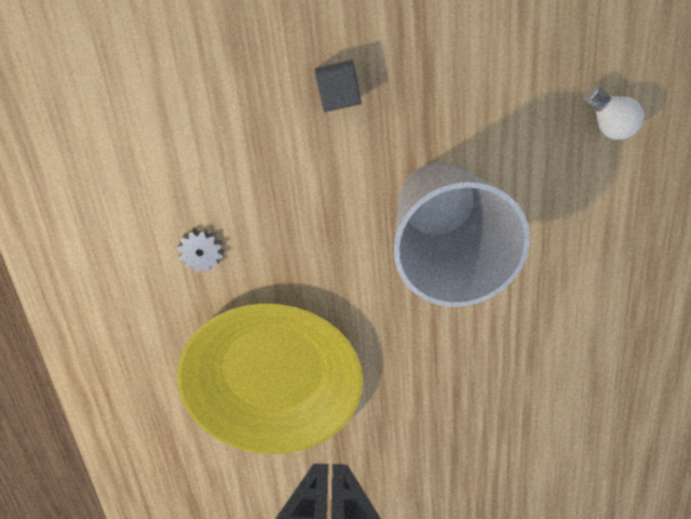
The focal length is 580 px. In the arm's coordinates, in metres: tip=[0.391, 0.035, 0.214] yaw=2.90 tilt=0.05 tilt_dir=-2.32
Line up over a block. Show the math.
Block: at (338, 85)
Going straight down, the gripper lands at: (327, 161)
Offset right in the picture ≈ 0.004 m
Offset up in the picture ≈ 0.054 m
Picture right, in the arm's axes = (cos(yaw), sin(yaw)) = (cos(2.90), sin(2.90)) = (-0.971, 0.239)
Picture up, in the arm's axes = (-sin(yaw), cos(yaw)) = (-0.239, -0.971)
Move = offset right × picture right + offset up × picture up = 0.004 × (-0.971, 0.239) + 0.054 × (-0.239, -0.971) = (-0.017, -0.051) m
New position = tip + move = (0.391, 0.035) + (-0.017, -0.051) = (0.374, -0.016) m
Distance to move = √((-0.017)² + (-0.051)²) = 0.054 m
Lined up to begin with (within 0.02 m)? 0.054 ≥ 0.02, so no
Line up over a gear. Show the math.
Gear: at (203, 243)
Going straight down, the gripper lands at: (327, 161)
Offset right in the picture ≈ -0.086 m
Offset up in the picture ≈ -0.058 m
Picture right, in the arm's axes = (cos(yaw), sin(yaw)) = (cos(2.90), sin(2.90)) = (-0.971, 0.239)
Picture up, in the arm's axes = (-sin(yaw), cos(yaw)) = (-0.239, -0.971)
Move = offset right × picture right + offset up × picture up = -0.086 × (-0.971, 0.239) + (-0.058) × (-0.239, -0.971) = (0.097, 0.036) m
New position = tip + move = (0.391, 0.035) + (0.097, 0.036) = (0.488, 0.071) m
Distance to move = √(0.097² + 0.036²) = 0.103 m
Lined up to begin with (within 0.02 m)? 0.103 ≥ 0.02, so no
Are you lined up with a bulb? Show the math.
Bulb: at (614, 114)
Going straight down, the gripper lands at: (327, 161)
Offset right in the picture ≈ 0.177 m
Offset up in the picture ≈ 0.042 m
Picture right, in the arm's axes = (cos(yaw), sin(yaw)) = (cos(2.90), sin(2.90)) = (-0.971, 0.239)
Picture up, in the arm's axes = (-sin(yaw), cos(yaw)) = (-0.239, -0.971)
Move = offset right × picture right + offset up × picture up = 0.177 × (-0.971, 0.239) + 0.042 × (-0.239, -0.971) = (-0.182, 0.002) m
New position = tip + move = (0.391, 0.035) + (-0.182, 0.002) = (0.209, 0.037) m
Distance to move = √((-0.182)² + 0.002²) = 0.182 m
Lined up (within 0.02 m)? 0.182 ≥ 0.02, so no
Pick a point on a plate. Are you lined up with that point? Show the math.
Plate: at (269, 378)
Going straight down, the gripper lands at: (327, 161)
Offset right in the picture ≈ -0.043 m
Offset up in the picture ≈ -0.177 m
Picture right, in the arm's axes = (cos(yaw), sin(yaw)) = (cos(2.90), sin(2.90)) = (-0.971, 0.239)
Picture up, in the arm's axes = (-sin(yaw), cos(yaw)) = (-0.239, -0.971)
Move = offset right × picture right + offset up × picture up = -0.043 × (-0.971, 0.239) + (-0.177) × (-0.239, -0.971) = (0.084, 0.162) m
New position = tip + move = (0.391, 0.035) + (0.084, 0.162) = (0.475, 0.197) m
Distance to move = √(0.084² + 0.162²) = 0.182 m
Lined up (within 0.02 m)? 0.182 ≥ 0.02, so no
